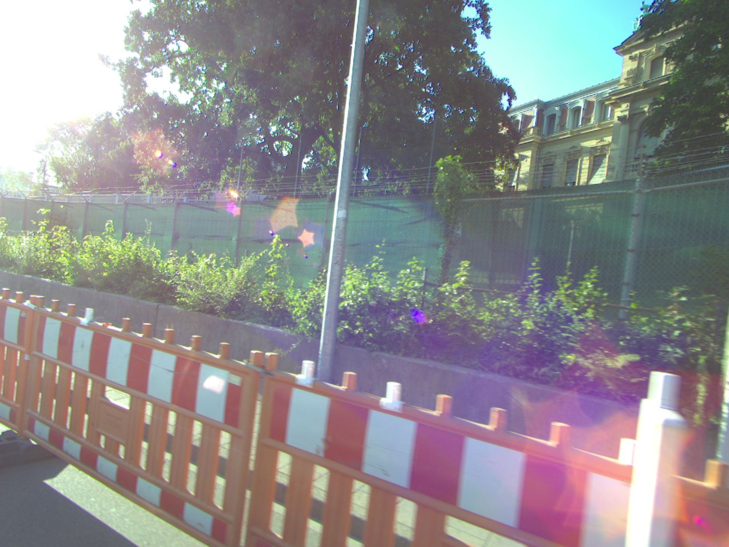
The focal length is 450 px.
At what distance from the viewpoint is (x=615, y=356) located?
4.35 metres

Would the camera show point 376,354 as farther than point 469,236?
No

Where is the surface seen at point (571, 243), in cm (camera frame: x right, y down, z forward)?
(268, -37, 603)

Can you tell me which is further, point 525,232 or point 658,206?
point 525,232

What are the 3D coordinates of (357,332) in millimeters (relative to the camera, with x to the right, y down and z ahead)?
(-89, 661, 5234)

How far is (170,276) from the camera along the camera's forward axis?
7.68 meters

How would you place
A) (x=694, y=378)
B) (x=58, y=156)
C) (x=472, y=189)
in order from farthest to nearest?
(x=58, y=156) → (x=472, y=189) → (x=694, y=378)

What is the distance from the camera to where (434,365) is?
15.2 feet

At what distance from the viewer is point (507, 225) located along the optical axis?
648cm

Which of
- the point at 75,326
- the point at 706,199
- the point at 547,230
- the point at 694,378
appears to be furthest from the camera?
the point at 75,326

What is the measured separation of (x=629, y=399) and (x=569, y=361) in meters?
0.54

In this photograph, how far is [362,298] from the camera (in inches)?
230

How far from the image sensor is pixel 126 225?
1207cm

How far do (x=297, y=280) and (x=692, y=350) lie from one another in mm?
6171

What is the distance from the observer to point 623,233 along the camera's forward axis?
18.8 ft

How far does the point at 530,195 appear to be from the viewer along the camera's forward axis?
250 inches

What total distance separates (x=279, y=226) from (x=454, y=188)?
3699 mm

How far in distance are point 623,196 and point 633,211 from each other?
0.80 ft

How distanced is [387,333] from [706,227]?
3.77 m

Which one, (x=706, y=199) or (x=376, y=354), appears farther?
(x=706, y=199)

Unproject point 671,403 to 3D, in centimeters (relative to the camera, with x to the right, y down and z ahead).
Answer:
(256, 105, 387)

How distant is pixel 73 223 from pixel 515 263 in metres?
13.6

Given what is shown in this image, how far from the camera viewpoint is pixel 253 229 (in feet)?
30.6
